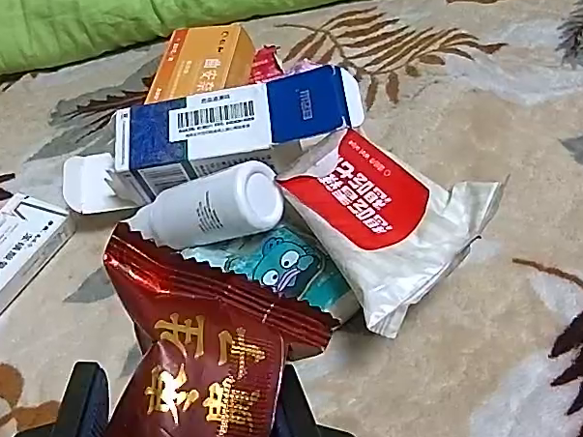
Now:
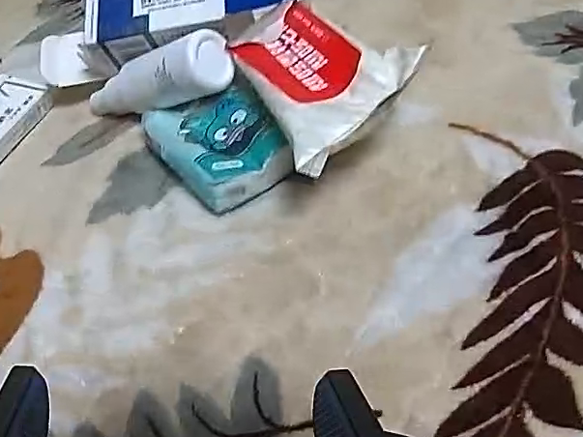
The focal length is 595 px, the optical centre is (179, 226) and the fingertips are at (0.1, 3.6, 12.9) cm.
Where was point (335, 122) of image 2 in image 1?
[405, 272]
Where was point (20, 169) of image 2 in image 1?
[41, 304]
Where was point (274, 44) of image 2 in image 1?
[329, 178]
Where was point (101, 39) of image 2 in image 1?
[133, 165]
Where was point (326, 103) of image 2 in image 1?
[393, 249]
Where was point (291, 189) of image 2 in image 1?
[349, 341]
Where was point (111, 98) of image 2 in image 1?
[145, 231]
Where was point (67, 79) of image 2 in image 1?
[92, 206]
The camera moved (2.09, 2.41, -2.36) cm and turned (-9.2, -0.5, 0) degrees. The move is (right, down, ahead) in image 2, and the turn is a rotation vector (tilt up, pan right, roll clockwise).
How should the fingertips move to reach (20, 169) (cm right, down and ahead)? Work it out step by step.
Same point in image 1: (41, 304)
Lens distortion: too large to triangulate
Depth ≈ 32.9 cm
Right of the camera ≈ -9.0 cm
Down from the camera ≈ -3.2 cm
Offset = (right, down, depth) - fingertips = (-9.0, -3.2, 32.9) - (0.1, 3.6, 12.9) = (-9.1, -6.8, 20.0) cm
If I closed now, would that point be between the fingertips? no
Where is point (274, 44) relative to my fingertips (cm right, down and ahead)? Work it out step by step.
Same point in image 1: (329, 178)
Lens distortion: small
With the camera's turn undone = (329, 178) rotated by (9.2, 0.5, 0) degrees = (339, 79)
Parallax in x = 339 - 274 = 65 px
Pixels from centre = 339 - 179 = 160 px
Depth = (focal length * move right - pixels from centre * move ahead) / parallax = (595 * 2.09 - 160 * (-2.36)) / 65 = (1243.55 - (-377.6)) / 65 = 1621.15 / 65 = 24.9 cm
Right of the camera ≈ 4.1 cm
Down from the camera ≈ -7.9 cm
Offset = (right, down, depth) - fingertips = (4.1, -7.9, 24.9) - (0.1, 3.6, 12.9) = (4.0, -11.5, 12.0) cm
If I closed now, would that point be between the fingertips? no
